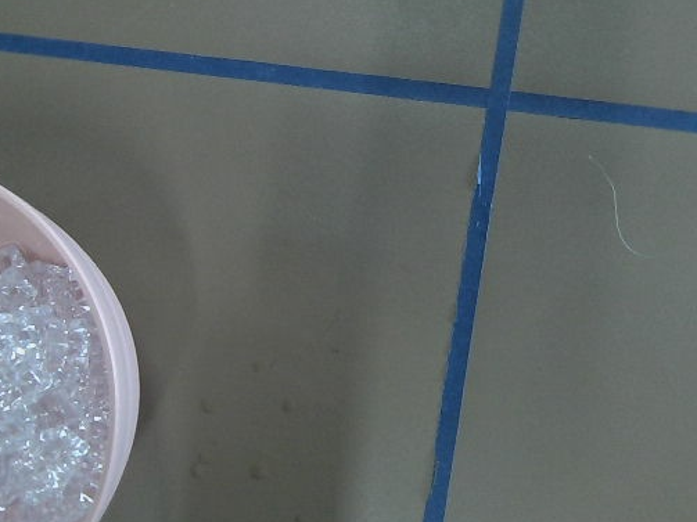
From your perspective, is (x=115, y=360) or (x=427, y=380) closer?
(x=115, y=360)

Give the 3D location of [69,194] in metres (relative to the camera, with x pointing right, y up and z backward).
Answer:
(-0.151, 0.036, -0.343)

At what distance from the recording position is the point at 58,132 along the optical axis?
1.134 ft

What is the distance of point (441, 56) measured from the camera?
0.334m

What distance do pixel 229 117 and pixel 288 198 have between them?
5.4 cm

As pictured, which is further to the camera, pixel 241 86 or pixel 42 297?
pixel 241 86

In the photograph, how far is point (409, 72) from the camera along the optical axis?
0.335m

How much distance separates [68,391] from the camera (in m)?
0.291

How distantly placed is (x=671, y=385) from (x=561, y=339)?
0.056m

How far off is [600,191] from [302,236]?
0.495 ft

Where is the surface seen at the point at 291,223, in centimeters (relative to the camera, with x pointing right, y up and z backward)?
(-3.0, 2.0, -33.4)

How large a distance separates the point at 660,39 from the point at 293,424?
26.7cm

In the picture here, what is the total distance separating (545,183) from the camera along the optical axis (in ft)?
1.073

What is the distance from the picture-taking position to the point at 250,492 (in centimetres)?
32.7

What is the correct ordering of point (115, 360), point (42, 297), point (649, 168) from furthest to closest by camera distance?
point (649, 168), point (42, 297), point (115, 360)

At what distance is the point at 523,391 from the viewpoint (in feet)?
1.056

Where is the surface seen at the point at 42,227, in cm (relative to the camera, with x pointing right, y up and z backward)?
(-11.8, 1.3, -24.3)

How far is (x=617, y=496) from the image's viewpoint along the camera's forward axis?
31.6 cm

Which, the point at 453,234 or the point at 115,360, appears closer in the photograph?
the point at 115,360

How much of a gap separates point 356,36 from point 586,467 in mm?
247

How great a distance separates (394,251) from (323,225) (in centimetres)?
3.9

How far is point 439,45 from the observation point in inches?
13.18

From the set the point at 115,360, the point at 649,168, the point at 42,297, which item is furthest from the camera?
the point at 649,168
